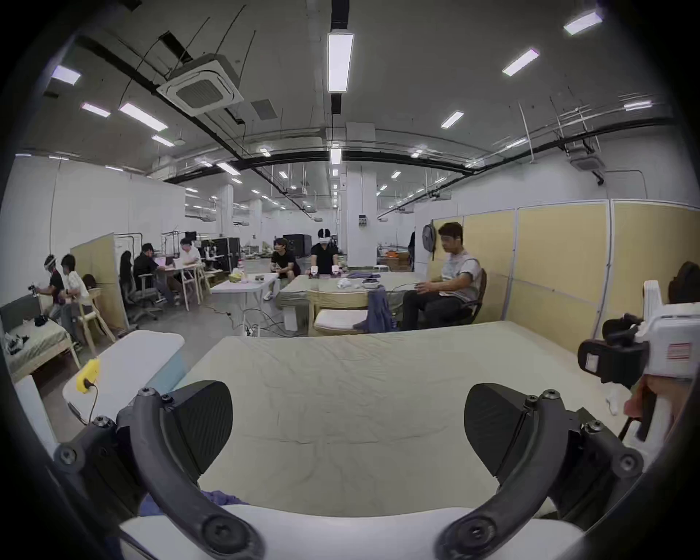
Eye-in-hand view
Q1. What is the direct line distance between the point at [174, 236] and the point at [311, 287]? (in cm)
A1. Around 436.2 cm, point to point.

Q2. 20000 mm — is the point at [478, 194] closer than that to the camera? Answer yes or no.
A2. Yes

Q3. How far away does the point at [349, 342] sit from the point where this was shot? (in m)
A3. The point at [349, 342] sits about 1.094 m away.

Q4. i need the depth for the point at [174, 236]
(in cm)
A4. That's 386.0 cm.

